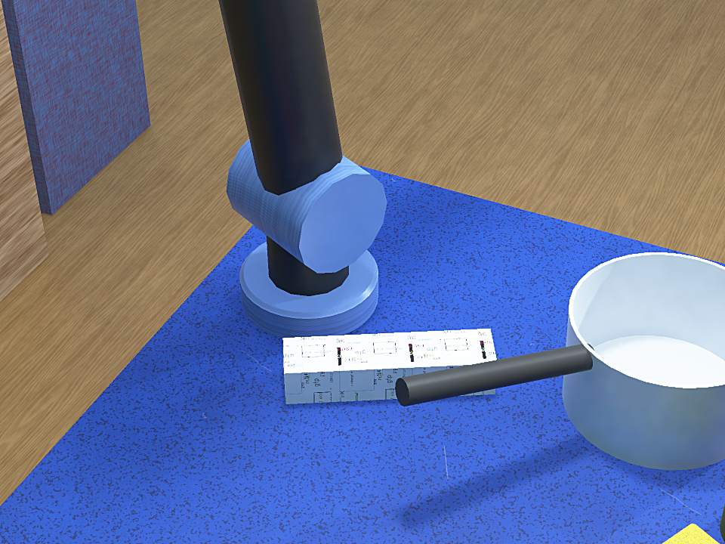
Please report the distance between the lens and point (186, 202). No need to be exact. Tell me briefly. Roughly 8 feet.
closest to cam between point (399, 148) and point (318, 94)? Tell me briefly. Closer: point (318, 94)
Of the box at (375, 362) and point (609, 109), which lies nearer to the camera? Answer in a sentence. It's the box at (375, 362).
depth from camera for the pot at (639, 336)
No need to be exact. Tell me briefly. Roughly 4 feet.
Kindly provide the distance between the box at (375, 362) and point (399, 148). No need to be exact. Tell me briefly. Just about 5 feet.
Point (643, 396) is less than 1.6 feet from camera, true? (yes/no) No
